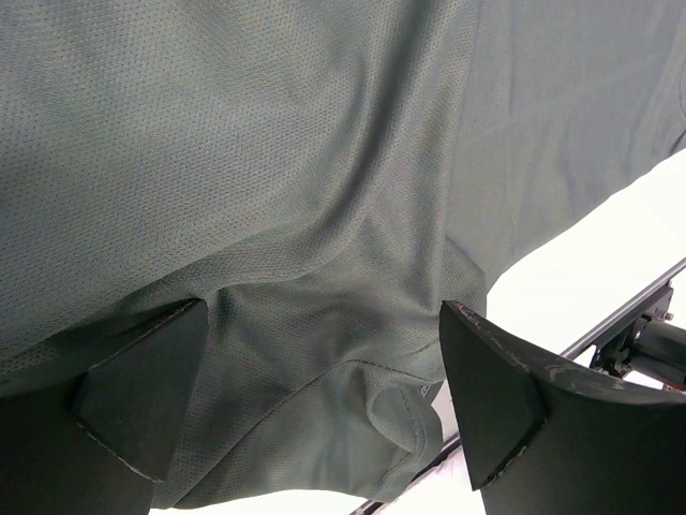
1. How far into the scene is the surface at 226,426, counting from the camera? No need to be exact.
about 16 cm
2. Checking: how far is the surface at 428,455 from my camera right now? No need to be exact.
about 24 cm
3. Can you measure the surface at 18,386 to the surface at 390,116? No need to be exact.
about 15 cm
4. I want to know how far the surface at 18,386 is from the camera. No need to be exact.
about 7 cm
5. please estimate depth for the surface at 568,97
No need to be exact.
about 25 cm
